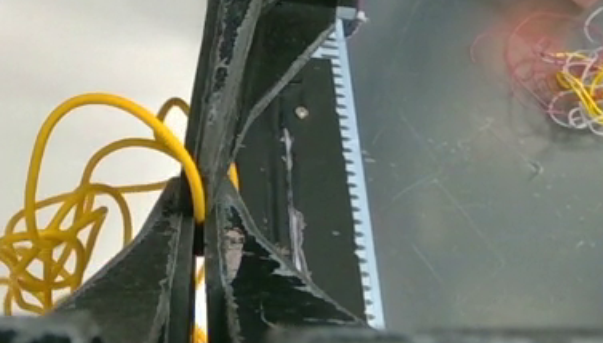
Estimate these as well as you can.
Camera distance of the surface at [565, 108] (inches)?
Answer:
27.7 inches
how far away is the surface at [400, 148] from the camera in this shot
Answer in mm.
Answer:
628 millimeters
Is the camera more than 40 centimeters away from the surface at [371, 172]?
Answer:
yes
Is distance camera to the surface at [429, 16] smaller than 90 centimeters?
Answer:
yes
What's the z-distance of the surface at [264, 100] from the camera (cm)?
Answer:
14.8 centimeters
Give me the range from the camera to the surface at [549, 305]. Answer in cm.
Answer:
60.5 centimeters
